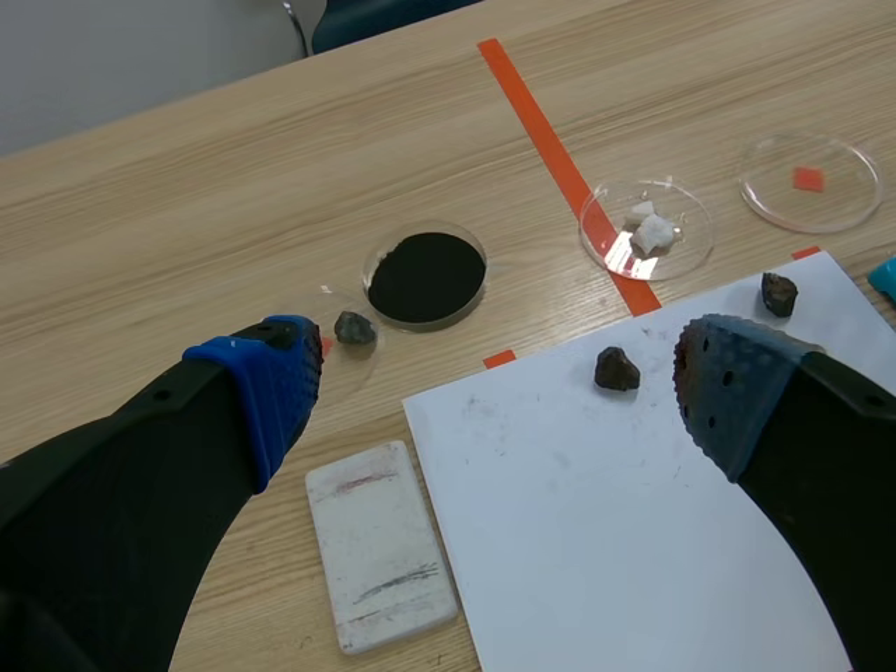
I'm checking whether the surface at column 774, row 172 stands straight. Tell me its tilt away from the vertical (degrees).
approx. 90°
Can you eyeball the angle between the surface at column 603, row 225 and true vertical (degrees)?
approx. 89°
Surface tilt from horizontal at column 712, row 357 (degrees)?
approx. 80°
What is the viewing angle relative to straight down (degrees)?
approx. 31°
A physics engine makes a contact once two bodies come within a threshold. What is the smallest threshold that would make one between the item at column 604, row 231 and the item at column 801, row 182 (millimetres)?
approx. 31 millimetres
